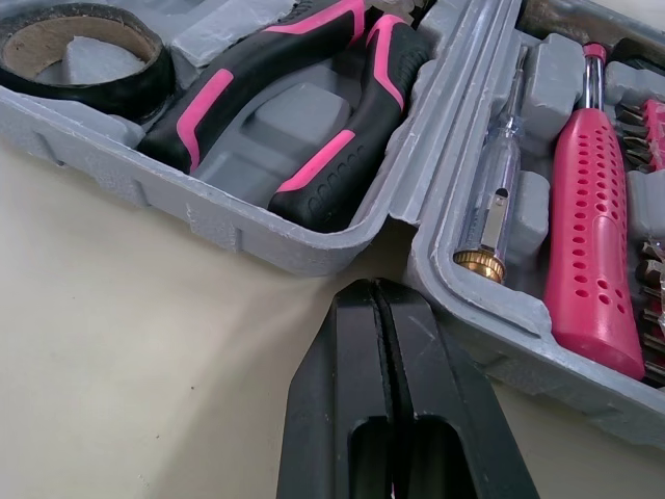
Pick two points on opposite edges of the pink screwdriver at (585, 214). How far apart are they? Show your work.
Physical size ≈ 2.1 cm
Opposite edges: (551, 218), (627, 211)
Size in the image = √((627 − 551)² + (218 − 211)²) = 76 px
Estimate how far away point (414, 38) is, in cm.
12.9
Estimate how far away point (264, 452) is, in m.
0.084
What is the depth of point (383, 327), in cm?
7.6
